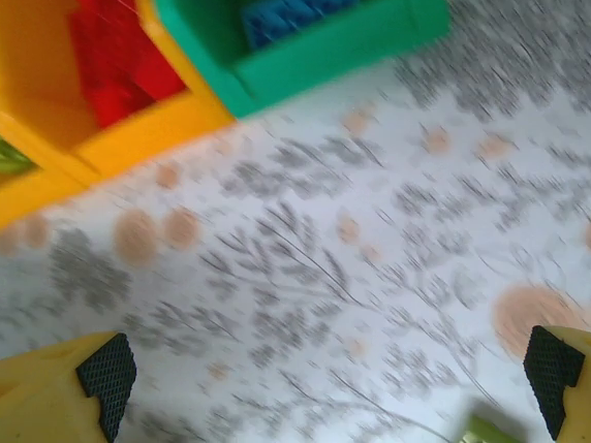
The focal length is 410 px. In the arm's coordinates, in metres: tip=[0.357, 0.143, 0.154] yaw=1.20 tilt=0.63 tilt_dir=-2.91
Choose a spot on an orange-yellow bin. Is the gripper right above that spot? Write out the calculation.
Orange-yellow bin: at (42, 115)
Spot straight below the gripper: (422, 275)
Error right in the image ≈ -0.207 m
Error up in the image ≈ 0.096 m
Image right, in the arm's axes = (cos(yaw), sin(yaw)) = (cos(1.20), sin(1.20)) = (0.362, 0.932)
Image up, in the arm's axes = (-sin(yaw), cos(yaw)) = (-0.932, 0.362)
Move = error right × image right + error up × image up = -0.207 × (0.362, 0.932) + 0.096 × (-0.932, 0.362) = (-0.164, -0.158) m
New position = tip + move = (0.357, 0.143) + (-0.164, -0.158) = (0.193, -0.015) m
Distance to move = √((-0.164)² + (-0.158)²) = 0.228 m
Lined up (within 0.02 m)? 0.228 ≥ 0.02, so no
